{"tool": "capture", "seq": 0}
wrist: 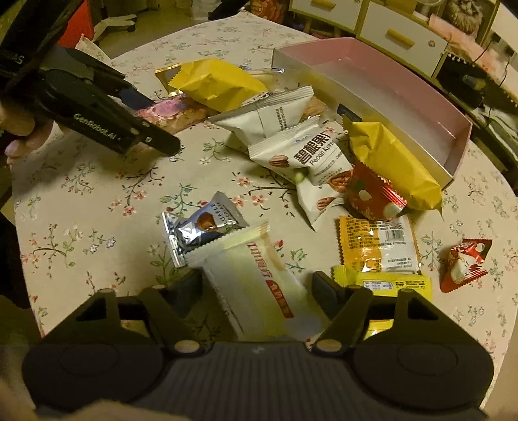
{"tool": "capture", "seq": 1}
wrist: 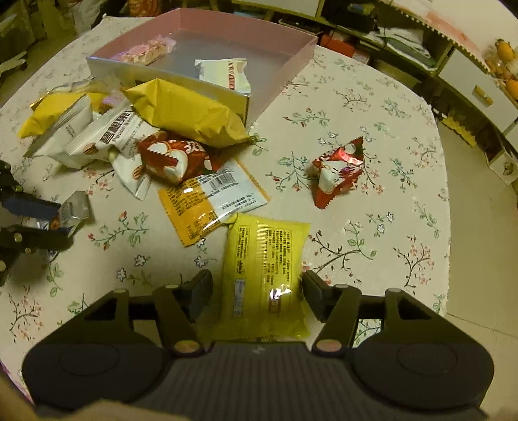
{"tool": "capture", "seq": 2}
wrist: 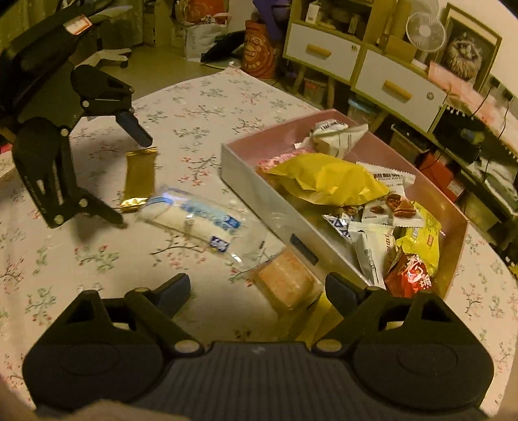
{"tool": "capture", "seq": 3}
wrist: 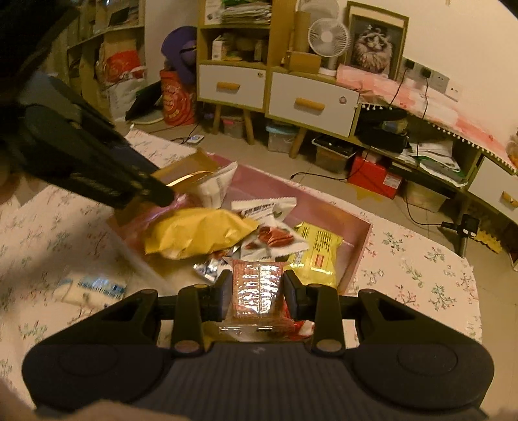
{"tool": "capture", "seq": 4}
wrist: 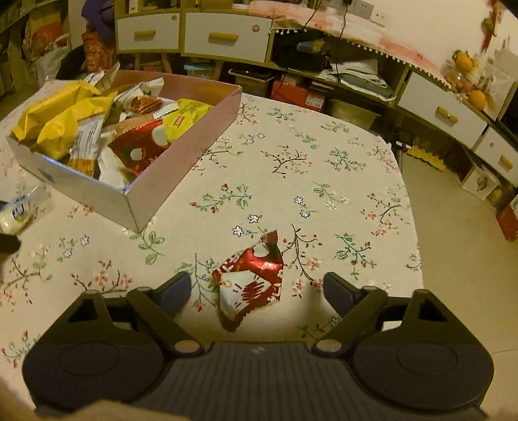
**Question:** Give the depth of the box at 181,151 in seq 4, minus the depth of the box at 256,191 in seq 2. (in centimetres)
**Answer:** -3.1 cm

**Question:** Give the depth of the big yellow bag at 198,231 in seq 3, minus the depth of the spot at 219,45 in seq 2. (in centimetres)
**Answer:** -93.6 cm

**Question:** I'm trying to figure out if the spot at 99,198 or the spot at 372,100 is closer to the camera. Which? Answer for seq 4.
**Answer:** The spot at 99,198

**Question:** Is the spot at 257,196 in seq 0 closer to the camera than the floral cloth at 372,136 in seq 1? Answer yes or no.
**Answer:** Yes

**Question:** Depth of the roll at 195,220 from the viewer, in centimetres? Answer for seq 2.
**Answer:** About 20.7 cm

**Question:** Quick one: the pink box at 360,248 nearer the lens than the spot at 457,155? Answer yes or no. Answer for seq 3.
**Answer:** Yes

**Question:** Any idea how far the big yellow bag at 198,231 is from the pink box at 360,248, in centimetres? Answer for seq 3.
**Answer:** About 17.2 cm

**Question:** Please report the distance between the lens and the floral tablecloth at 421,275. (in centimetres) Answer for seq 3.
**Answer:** About 27.0 cm

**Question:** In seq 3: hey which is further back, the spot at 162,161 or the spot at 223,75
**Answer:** The spot at 223,75

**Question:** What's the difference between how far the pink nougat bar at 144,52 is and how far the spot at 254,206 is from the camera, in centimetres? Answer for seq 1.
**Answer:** About 5.1 cm

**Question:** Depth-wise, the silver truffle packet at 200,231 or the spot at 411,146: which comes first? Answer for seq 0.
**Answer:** The silver truffle packet at 200,231

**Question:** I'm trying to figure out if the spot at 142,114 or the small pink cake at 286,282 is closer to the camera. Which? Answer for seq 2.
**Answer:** The small pink cake at 286,282

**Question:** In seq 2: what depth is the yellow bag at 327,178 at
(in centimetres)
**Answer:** About 18.9 cm

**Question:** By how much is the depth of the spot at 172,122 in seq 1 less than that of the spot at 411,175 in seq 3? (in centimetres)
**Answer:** 66.8 cm

